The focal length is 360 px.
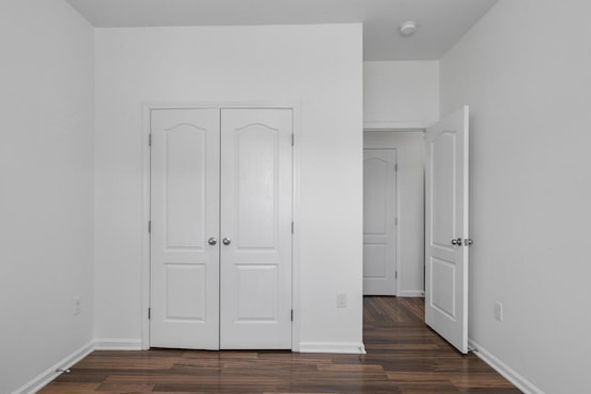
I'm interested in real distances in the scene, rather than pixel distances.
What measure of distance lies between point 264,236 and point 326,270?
60cm

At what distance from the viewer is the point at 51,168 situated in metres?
2.45

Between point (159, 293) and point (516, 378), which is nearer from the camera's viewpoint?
point (516, 378)

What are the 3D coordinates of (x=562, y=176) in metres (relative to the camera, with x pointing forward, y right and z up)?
(2.12, 1.54, 0.11)

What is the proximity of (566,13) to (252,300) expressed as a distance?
9.38 ft

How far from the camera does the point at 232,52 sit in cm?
305

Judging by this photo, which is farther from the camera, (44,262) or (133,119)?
(133,119)

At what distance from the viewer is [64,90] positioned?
2612 mm

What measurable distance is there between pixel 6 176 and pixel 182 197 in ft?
4.01

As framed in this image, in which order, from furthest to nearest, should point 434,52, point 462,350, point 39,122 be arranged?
point 434,52 → point 462,350 → point 39,122

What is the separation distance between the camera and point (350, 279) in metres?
3.02

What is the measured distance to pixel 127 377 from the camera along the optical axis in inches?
97.5

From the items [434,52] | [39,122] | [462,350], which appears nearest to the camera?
[39,122]

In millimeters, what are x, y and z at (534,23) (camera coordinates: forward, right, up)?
(2399, 1547, 1124)

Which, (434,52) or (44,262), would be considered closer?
(44,262)

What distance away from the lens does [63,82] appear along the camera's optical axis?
260cm

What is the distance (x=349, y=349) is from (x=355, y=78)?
7.49 feet

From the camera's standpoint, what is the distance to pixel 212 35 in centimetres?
306

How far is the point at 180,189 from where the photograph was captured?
301 centimetres

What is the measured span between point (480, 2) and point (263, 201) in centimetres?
228

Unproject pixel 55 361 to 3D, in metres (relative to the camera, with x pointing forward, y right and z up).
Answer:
(2.48, -1.72, -1.18)

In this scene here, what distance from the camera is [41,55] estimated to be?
2.37m

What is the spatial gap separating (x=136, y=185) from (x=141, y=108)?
25.9 inches
